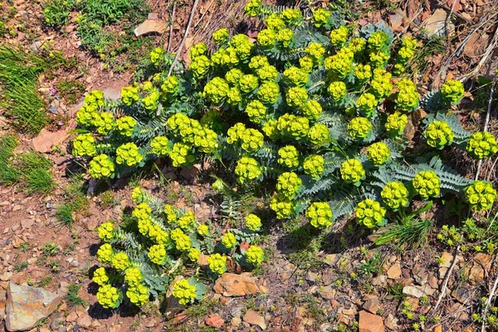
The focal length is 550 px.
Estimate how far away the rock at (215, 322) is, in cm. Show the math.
Edges: (205, 321), (224, 321)
Actual span ≈ 15.5 cm
Span in the image = 224 - 205 = 19 px
Distance = focal length · actual span / span in the image = 550 · 15.5 / 19 = 448.7 cm
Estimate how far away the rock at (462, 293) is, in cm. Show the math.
Edges: (451, 295), (471, 295)
Actual span ≈ 14.3 cm
Span in the image = 471 - 451 = 20 px
Distance = focal length · actual span / span in the image = 550 · 14.3 / 20 = 393.2 cm
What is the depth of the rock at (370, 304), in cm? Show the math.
Edges: (372, 295), (372, 313)
Actual span ≈ 13.3 cm
Span in the image = 313 - 295 = 18 px
Distance = focal length · actual span / span in the image = 550 · 13.3 / 18 = 406.4 cm
